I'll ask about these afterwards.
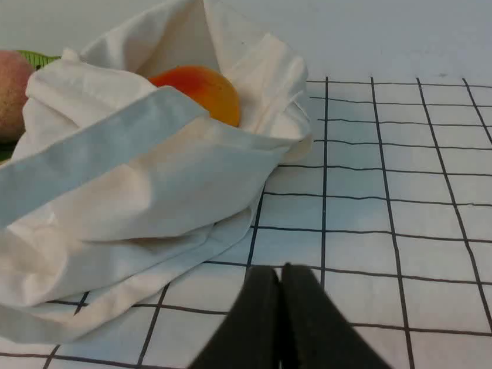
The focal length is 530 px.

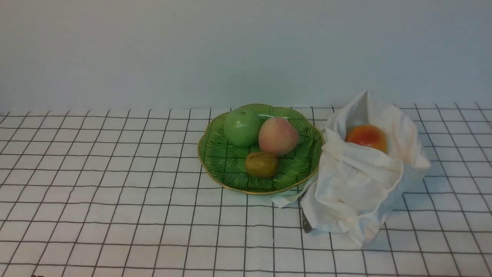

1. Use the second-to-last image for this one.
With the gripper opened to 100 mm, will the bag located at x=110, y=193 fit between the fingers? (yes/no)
No
